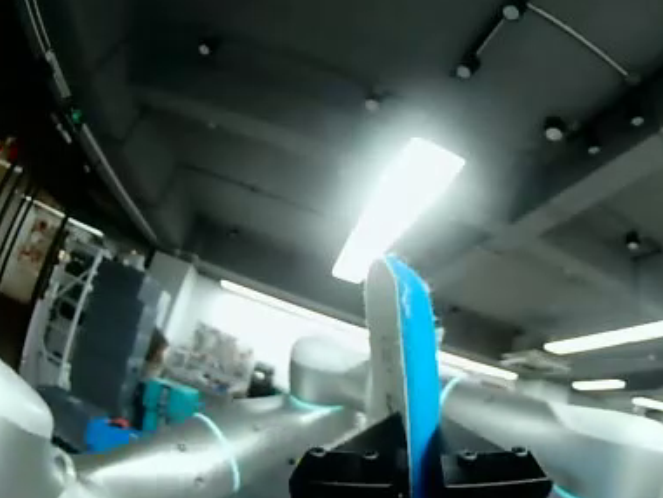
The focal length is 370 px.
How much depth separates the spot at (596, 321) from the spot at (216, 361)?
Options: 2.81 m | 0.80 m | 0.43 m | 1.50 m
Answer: 1.50 m
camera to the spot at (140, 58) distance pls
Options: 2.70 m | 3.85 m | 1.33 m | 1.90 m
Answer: 2.70 m
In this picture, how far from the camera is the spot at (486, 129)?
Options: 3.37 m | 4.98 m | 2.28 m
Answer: 2.28 m
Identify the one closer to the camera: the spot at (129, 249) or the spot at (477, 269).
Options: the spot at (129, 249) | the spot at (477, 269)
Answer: the spot at (477, 269)
